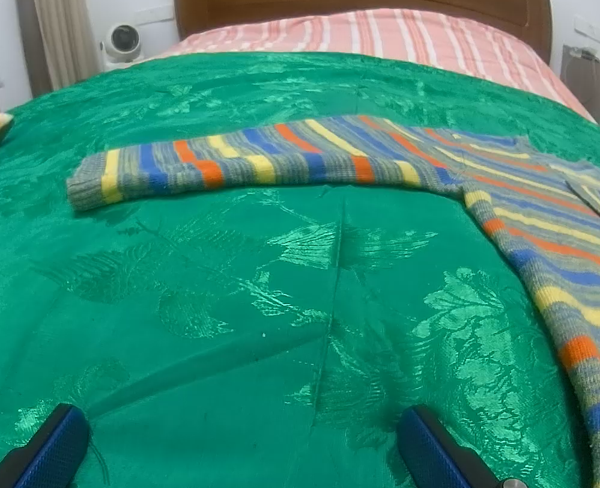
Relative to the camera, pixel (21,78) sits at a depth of 143 cm.
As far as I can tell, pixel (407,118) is 35 cm from the camera.
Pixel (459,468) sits 6 cm from the camera.
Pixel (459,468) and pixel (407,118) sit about 35 cm from each other.
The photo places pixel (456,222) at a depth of 18 cm.
